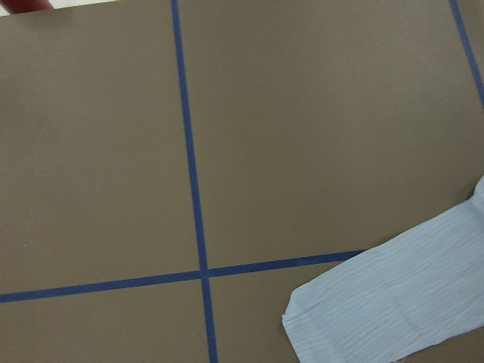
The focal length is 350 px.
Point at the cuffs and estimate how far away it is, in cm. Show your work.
Pixel: (385, 311)
Opposite edges: (378, 246), (436, 343)
Apparent size = √((436 − 378)² + (343 − 246)²) = 113 px
True size ≈ 12.5 cm
Distance from the camera = focal length × true size ÷ apparent size = 350 × 12.5 ÷ 113 = 38.7 cm
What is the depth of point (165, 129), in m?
0.46
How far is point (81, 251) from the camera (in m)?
0.43
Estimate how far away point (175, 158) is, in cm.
44.9
